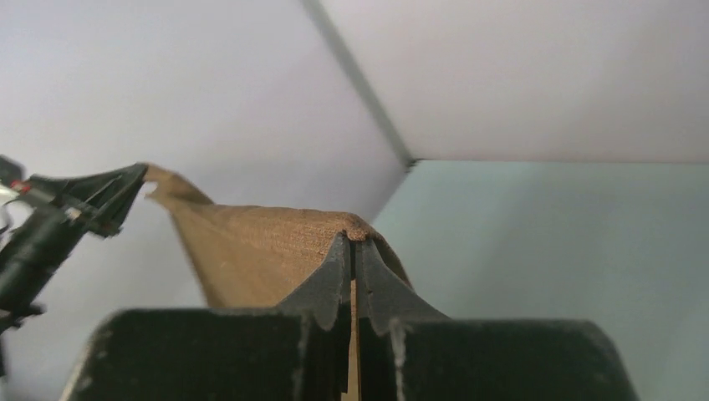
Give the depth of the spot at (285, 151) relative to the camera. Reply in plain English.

The depth is 940 mm.

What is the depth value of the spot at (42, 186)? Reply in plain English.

Around 418 mm.

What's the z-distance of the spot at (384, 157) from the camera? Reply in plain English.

1153 mm, roughly.

